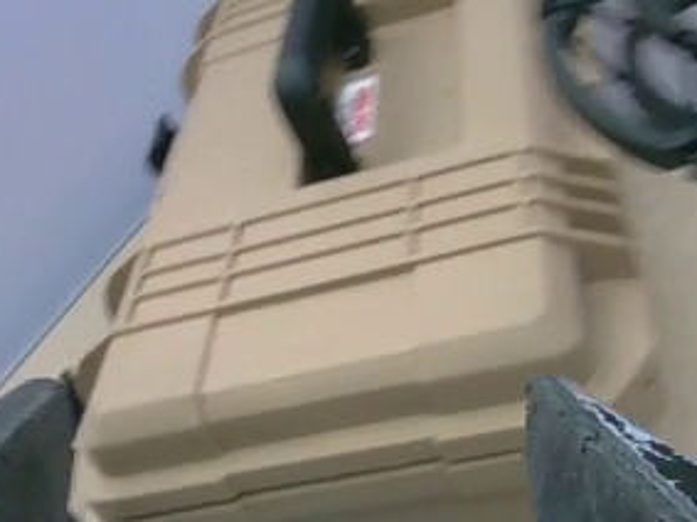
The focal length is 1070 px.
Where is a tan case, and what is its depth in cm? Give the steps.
Position in the image: (348, 306)
Edges: (102, 347), (627, 234)
Apparent span = √((627 − 102)² + (347 − 234)²) = 537 px
Physical span ≈ 22.1 cm
Depth = focal length × physical span ÷ apparent span = 1070 × 22.1 ÷ 537 = 44.0 cm
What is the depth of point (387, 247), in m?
0.435
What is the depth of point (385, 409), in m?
0.399
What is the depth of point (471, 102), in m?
0.487
